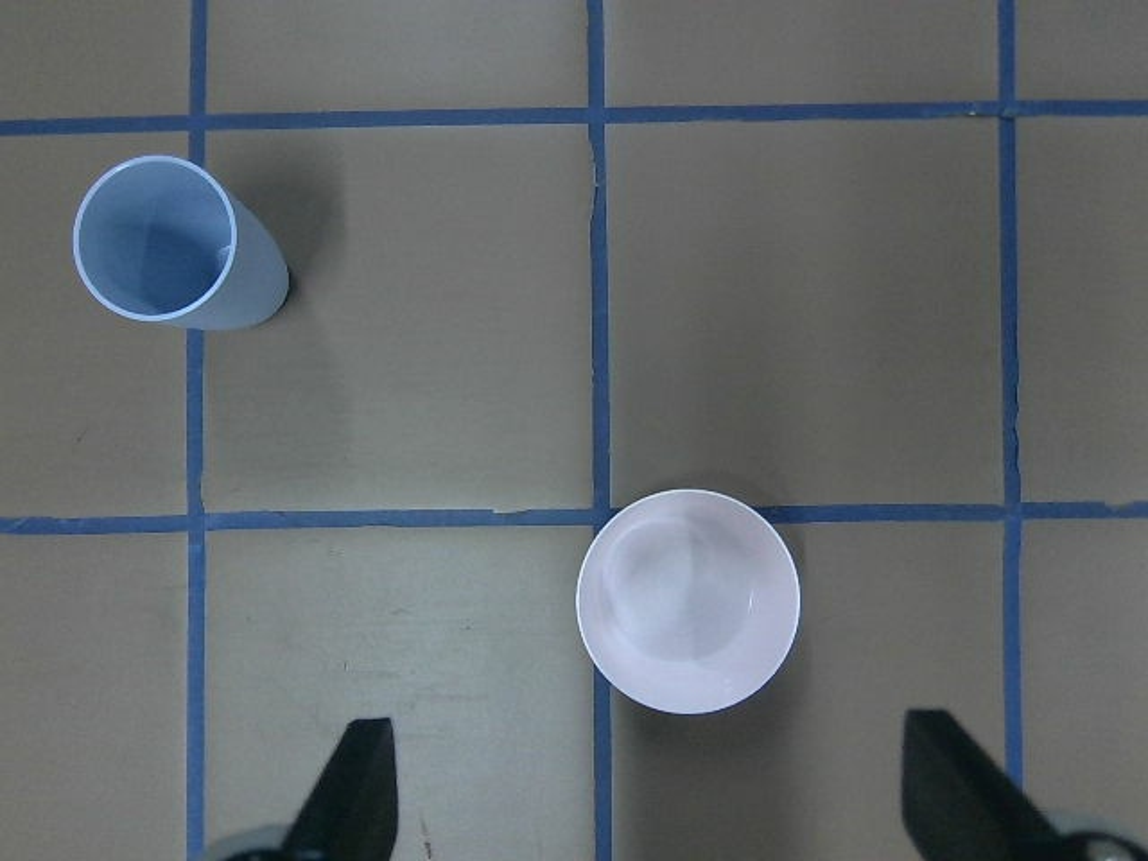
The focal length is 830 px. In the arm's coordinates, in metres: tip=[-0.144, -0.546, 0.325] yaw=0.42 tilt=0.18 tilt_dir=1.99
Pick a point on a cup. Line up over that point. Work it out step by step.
Cup: at (169, 252)
Spot straight below the gripper: (606, 570)
Error right in the picture ≈ -0.241 m
Error up in the picture ≈ 0.184 m
Picture right, in the arm's axes = (cos(yaw), sin(yaw)) = (cos(0.42), sin(0.42)) = (0.913, 0.408)
Picture up, in the arm's axes = (-sin(yaw), cos(yaw)) = (-0.408, 0.913)
Move = error right × picture right + error up × picture up = -0.241 × (0.913, 0.408) + 0.184 × (-0.408, 0.913) = (-0.295, 0.070) m
Target = tip + move = (-0.144, -0.546) + (-0.295, 0.070) = (-0.439, -0.476) m
Length of the move = √((-0.295)² + 0.070²) = 0.303 m
Already lined up (within 0.02 m)? 0.303 ≥ 0.02, so no
